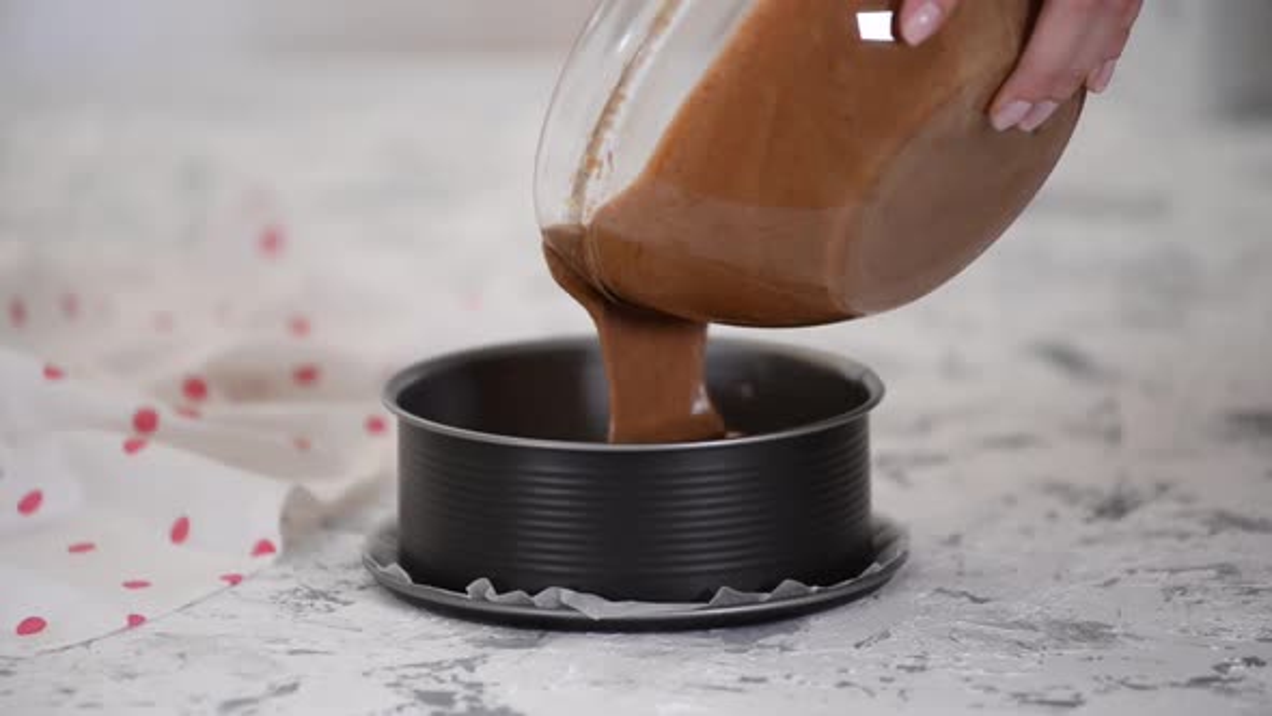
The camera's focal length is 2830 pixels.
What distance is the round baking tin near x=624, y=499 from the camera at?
Approx. 1.053 m
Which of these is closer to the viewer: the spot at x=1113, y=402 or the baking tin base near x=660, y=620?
The baking tin base near x=660, y=620
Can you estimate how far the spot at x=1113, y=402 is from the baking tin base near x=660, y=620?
Approx. 0.438 m
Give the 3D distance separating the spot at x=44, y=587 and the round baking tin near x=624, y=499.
Approx. 0.236 m
